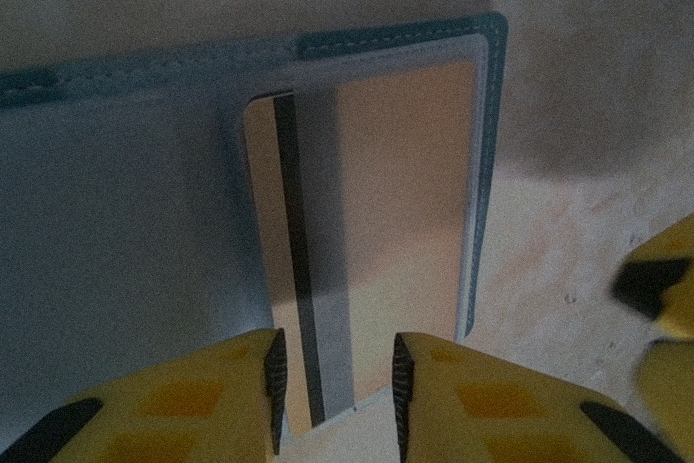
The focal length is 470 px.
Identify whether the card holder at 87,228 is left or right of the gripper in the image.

Left.

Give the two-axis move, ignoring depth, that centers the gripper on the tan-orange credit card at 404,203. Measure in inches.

Right: 0.6 in, up: 0.9 in.

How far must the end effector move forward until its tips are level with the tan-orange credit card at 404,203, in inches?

0.9 in.

